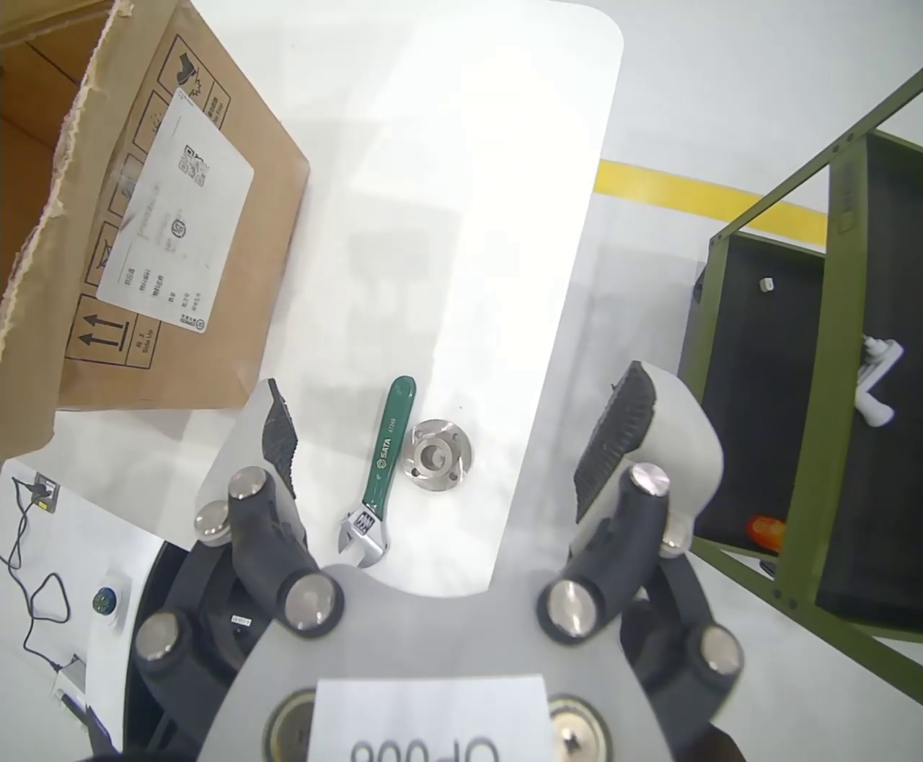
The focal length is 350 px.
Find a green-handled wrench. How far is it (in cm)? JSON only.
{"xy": [363, 527], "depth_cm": 27.5}
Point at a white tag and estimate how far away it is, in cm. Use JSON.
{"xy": [171, 247], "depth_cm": 20.7}
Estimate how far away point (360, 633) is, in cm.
5.5
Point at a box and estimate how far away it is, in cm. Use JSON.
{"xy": [94, 78], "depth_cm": 13.2}
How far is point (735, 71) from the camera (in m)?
0.89
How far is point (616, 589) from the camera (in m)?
0.06
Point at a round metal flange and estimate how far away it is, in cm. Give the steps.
Location: (437, 456)
Endpoints: (426, 488), (448, 421)
Size in the image = sqrt((448 - 426)**2 + (488 - 421)**2) = 71 px
True size ~ 5.5 cm
Depth = focal length * true size / size in the image = 350 * 5.5 / 71 = 27.1 cm
